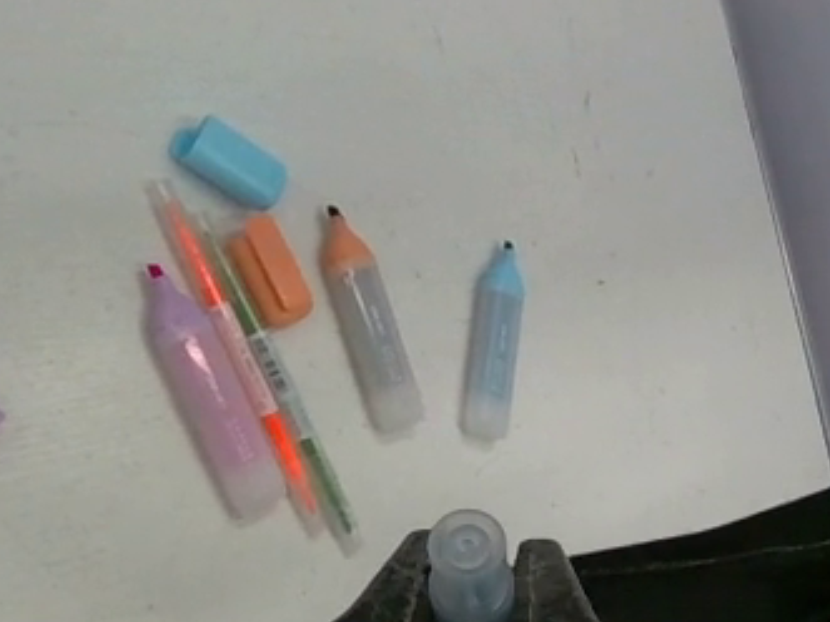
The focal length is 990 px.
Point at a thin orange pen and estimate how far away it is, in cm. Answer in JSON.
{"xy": [176, 224], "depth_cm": 39.1}
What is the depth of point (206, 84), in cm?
41.3
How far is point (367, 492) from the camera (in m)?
0.439
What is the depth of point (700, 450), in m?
0.597
